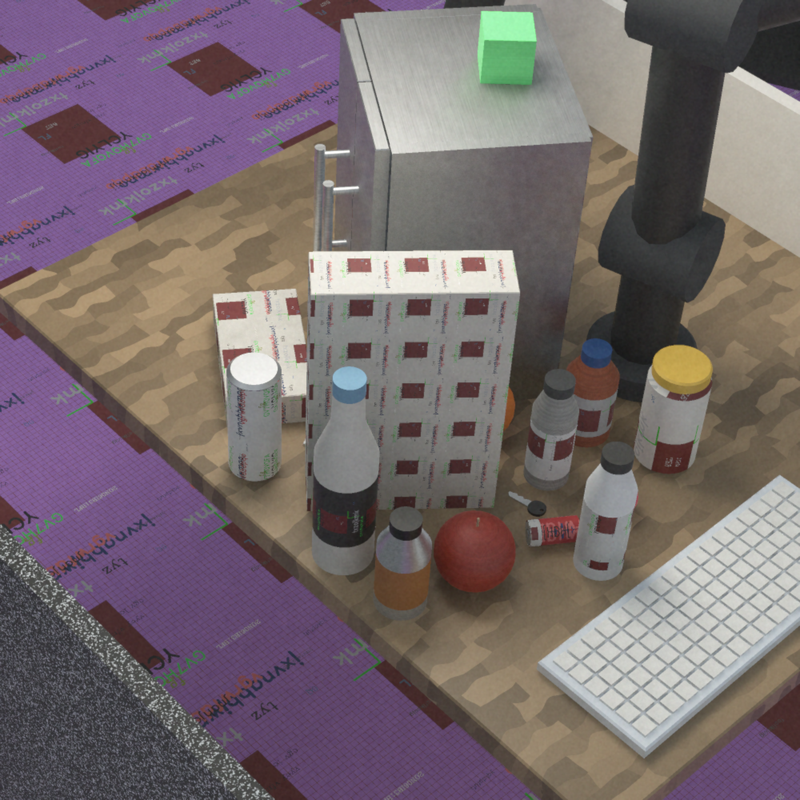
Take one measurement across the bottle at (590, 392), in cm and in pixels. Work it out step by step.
True size ≈ 4.3 cm
Opposite edges: (574, 394), (617, 390)
Size in pixels = √((617 - 574)² + (394 - 390)²) = 43 px
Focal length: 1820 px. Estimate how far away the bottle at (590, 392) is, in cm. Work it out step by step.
Distance = focal length × true size / size in pixels = 1820 × 4.3 / 43 = 182.0 cm
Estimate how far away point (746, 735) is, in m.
2.379
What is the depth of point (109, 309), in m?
1.995
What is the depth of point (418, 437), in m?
1.733
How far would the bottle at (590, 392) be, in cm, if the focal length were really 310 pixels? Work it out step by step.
Distance = focal length × true size / size in pixels = 310 × 4.3 / 43 = 31.0 cm
